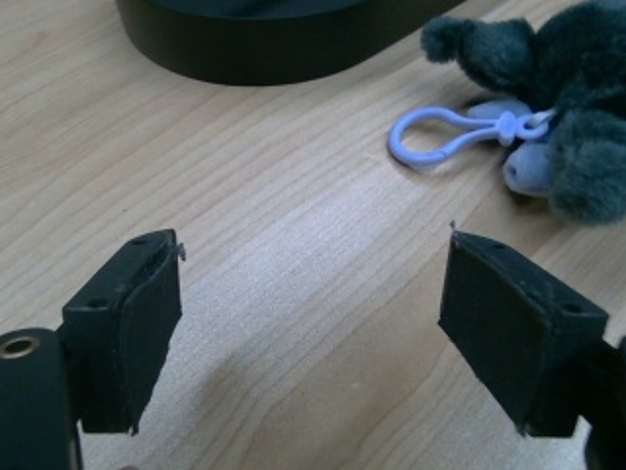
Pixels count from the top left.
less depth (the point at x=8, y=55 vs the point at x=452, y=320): point at x=452, y=320
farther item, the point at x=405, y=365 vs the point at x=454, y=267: point at x=405, y=365
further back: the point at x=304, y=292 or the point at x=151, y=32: point at x=151, y=32
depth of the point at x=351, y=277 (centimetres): 13.7
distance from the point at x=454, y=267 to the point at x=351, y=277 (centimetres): 4.7
